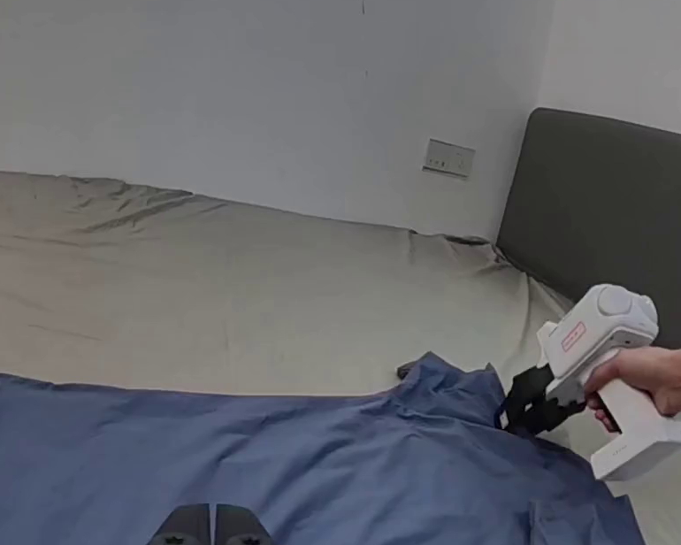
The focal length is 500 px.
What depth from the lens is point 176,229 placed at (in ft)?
3.410

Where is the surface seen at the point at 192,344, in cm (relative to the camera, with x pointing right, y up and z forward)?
(-18.5, -9.2, 61.1)

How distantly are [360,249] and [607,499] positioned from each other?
0.846m

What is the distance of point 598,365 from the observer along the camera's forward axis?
1.480ft

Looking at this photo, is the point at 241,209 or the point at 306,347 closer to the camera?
the point at 306,347

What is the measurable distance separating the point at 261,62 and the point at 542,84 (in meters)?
0.963

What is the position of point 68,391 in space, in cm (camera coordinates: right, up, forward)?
(-27.0, -12.2, 44.5)

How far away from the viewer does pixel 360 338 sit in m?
0.769

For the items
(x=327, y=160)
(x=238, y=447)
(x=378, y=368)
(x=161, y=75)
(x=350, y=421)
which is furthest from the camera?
(x=327, y=160)

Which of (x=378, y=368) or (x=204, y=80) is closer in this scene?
(x=378, y=368)

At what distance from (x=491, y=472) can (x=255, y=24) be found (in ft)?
4.036

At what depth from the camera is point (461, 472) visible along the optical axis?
1.666ft

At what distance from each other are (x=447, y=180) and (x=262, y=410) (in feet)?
4.144

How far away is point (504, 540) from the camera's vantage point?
42.5 cm

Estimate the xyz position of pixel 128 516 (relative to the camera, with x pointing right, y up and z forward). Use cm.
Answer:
(-15.5, -19.0, 33.3)

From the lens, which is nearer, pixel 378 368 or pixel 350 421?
pixel 350 421

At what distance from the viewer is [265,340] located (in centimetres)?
67.7

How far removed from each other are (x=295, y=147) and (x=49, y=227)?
765mm

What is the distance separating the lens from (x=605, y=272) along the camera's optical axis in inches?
48.72

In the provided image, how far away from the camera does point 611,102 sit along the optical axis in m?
1.318

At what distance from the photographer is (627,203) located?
118.7cm

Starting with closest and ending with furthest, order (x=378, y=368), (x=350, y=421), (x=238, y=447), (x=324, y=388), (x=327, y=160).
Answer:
(x=238, y=447)
(x=350, y=421)
(x=324, y=388)
(x=378, y=368)
(x=327, y=160)

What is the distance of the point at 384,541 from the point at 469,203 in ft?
4.654
